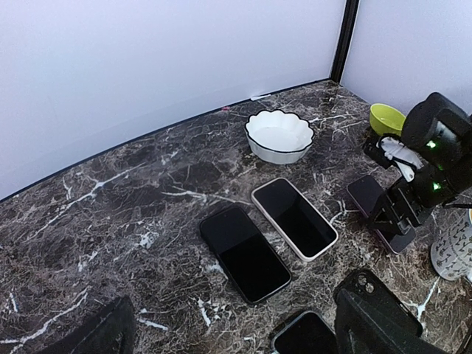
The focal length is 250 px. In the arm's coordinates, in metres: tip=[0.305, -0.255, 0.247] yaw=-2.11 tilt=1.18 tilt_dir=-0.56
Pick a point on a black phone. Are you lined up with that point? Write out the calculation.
Black phone: pixel (307, 335)
Going straight down, the gripper lands at: (229, 352)
Error right in the image ≈ 0.098 m
Error up in the image ≈ 0.015 m
Image right, in the arm's axes = (cos(yaw), sin(yaw)) = (cos(-2.11), sin(-2.11)) = (-0.513, -0.858)
Image up, in the arm's axes = (-sin(yaw), cos(yaw)) = (0.858, -0.513)
Move = error right · image right + error up · image up = 0.098 · (-0.513, -0.858) + 0.015 · (0.858, -0.513) = (-0.037, -0.092) m
Goal = tip + move = (0.305, -0.255) + (-0.037, -0.092) = (0.268, -0.347) m
Distance to move = √((-0.037)² + (-0.092)²) = 0.099 m
Lined up (within 0.02 m)? 0.099 ≥ 0.02, so no
